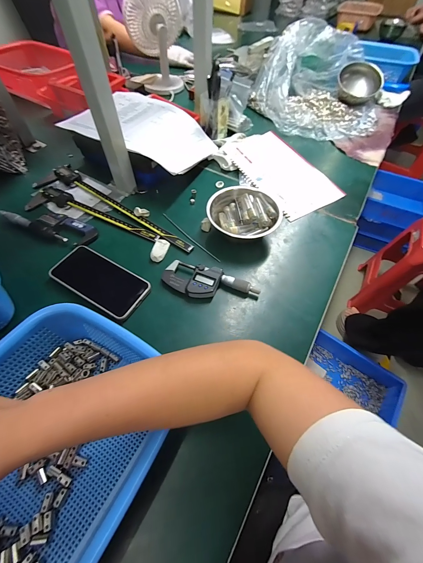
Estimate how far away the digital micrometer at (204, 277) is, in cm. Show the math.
Opposite edges: (162, 274), (260, 293)
Physical size ≈ 15.7 cm
Size in the image = sqrt((260 - 162)^2 + (293 - 274)^2) = 100 px
Focal length ≈ 240 px
Depth = focal length * physical size / size in the image = 240 * 15.7 / 100 = 37.7 cm
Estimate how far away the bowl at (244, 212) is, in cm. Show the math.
Opposite edges: (206, 213), (282, 213)
Physical size ≈ 13.7 cm
Size in the image = 282 - 206 = 76 px
Depth = focal length * physical size / size in the image = 240 * 13.7 / 76 = 43.3 cm
